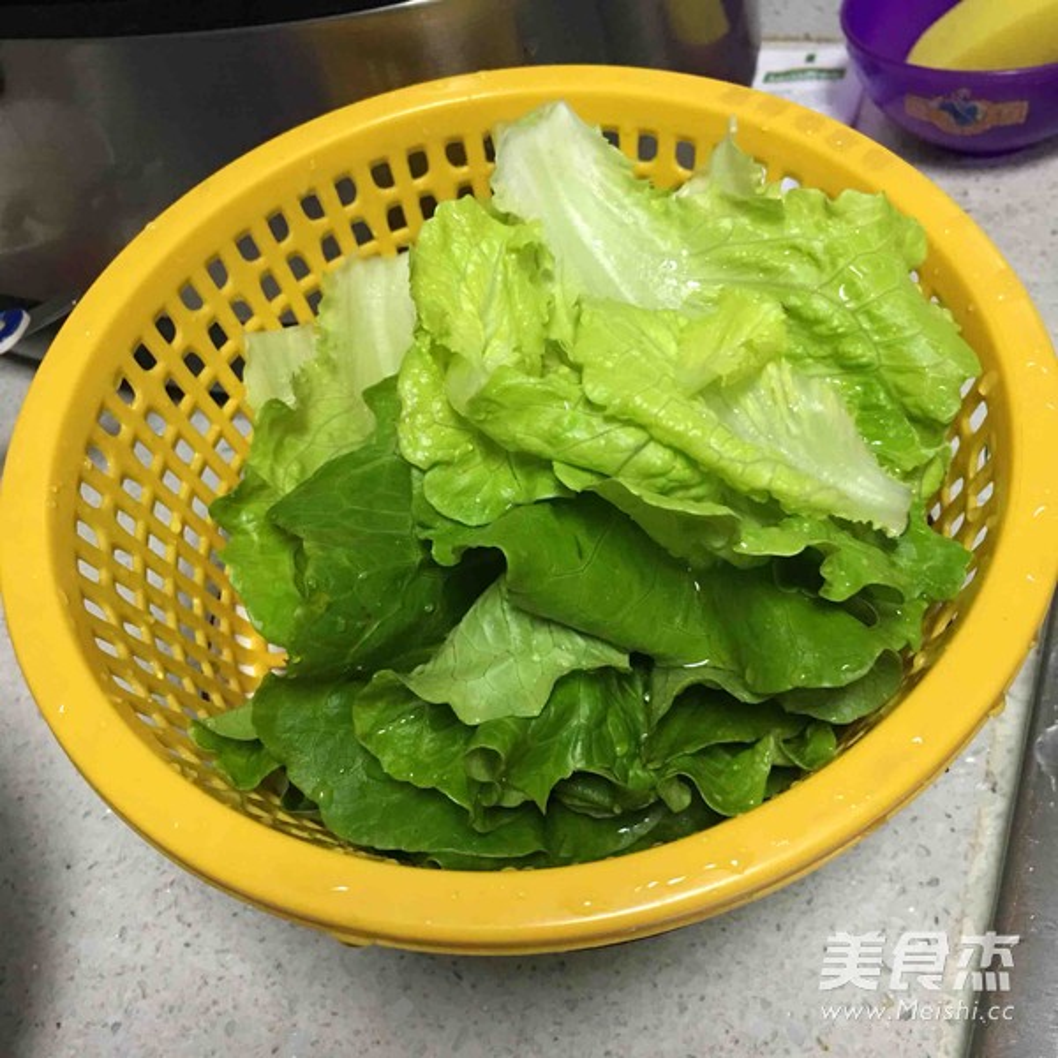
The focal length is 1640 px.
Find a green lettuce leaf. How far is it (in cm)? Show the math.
Position in the image: (760, 256)
Opposite edges: (499, 140), (968, 376)
Size in pixels = √((968 - 499)² + (376 - 140)²) = 525 px
Real size ≈ 12.5 cm
Depth = focal length × real size / size in pixels = 1640 × 12.5 / 525 = 39.0 cm
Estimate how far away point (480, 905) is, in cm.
31.8
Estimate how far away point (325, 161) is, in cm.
42.8
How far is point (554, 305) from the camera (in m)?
0.385
